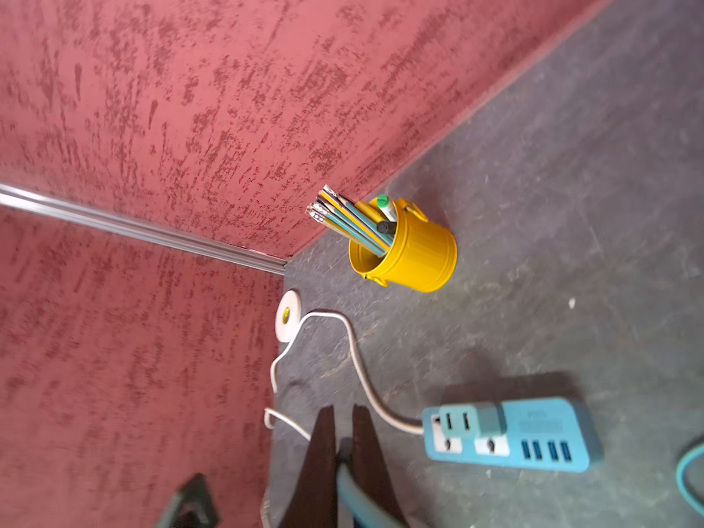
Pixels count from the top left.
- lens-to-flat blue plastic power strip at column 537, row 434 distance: 26 cm
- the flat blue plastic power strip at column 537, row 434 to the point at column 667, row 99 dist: 30 cm
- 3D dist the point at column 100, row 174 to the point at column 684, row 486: 85 cm
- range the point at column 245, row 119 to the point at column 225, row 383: 58 cm
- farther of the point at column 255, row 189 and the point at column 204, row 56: the point at column 255, row 189
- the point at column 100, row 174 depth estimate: 56 cm
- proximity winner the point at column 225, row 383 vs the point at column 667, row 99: the point at column 667, row 99
